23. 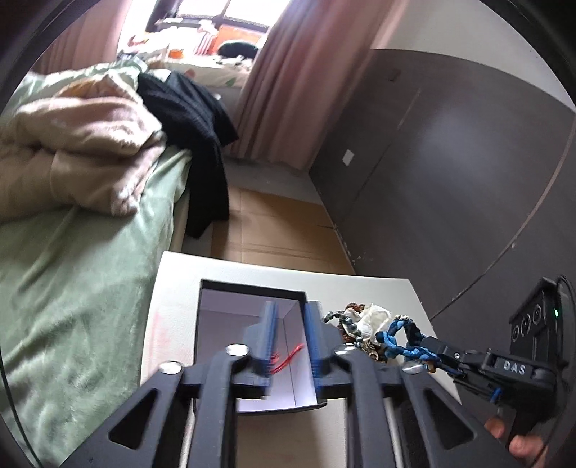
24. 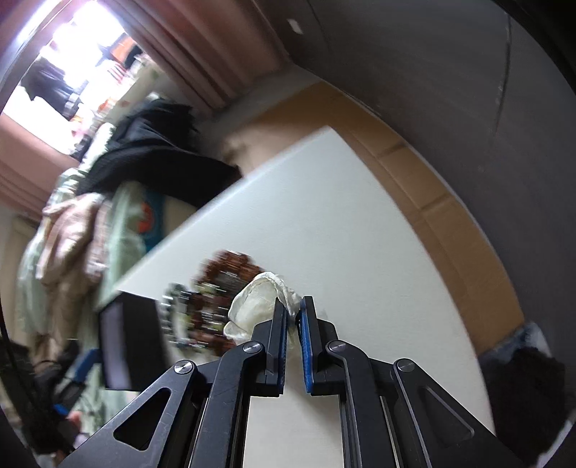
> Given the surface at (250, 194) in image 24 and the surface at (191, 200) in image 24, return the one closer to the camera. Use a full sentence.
Between the surface at (191, 200) in image 24 and the surface at (250, 194) in image 24, the nearer to the camera turns out to be the surface at (250, 194) in image 24.
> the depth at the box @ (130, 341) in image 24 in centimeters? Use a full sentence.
Along the camera's viewing axis, the box @ (130, 341) in image 24 is 17.9 cm out.
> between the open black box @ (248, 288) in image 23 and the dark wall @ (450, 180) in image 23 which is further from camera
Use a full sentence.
Checking the open black box @ (248, 288) in image 23 against the dark wall @ (450, 180) in image 23, the farther from the camera turns out to be the dark wall.
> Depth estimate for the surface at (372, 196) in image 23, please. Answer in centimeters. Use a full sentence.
The camera sees the surface at (372, 196) in image 23 at a depth of 103.2 cm.
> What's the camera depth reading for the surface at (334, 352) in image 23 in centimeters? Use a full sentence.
The surface at (334, 352) in image 23 appears at a camera distance of 8.5 cm.
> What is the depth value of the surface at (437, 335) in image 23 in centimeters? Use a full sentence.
The camera's distance to the surface at (437, 335) in image 23 comes out to 60.5 cm.
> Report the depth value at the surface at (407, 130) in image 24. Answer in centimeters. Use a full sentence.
The camera depth at the surface at (407, 130) in image 24 is 59.8 cm.
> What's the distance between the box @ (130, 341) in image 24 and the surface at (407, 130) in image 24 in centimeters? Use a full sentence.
The 3D distance between the box @ (130, 341) in image 24 and the surface at (407, 130) in image 24 comes to 86.4 cm.
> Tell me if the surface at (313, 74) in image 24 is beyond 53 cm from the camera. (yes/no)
yes
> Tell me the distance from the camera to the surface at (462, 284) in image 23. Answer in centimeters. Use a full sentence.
The surface at (462, 284) in image 23 sits 55.5 cm from the camera.
